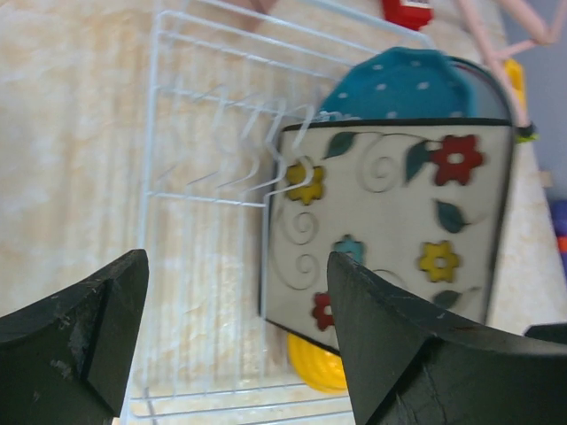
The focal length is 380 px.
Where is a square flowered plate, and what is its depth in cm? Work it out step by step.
Pixel: (399, 203)
Edge pixels: (269, 235), (499, 235)
Size in pixels = 499 - 269 = 230 px
True size ≈ 21.3 cm
Distance = focal length * true size / size in pixels = 380 * 21.3 / 230 = 35.2 cm
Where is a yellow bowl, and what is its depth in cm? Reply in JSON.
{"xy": [318, 367], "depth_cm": 38.8}
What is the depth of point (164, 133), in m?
0.41
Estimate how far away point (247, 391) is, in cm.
40.8
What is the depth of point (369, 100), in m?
0.39
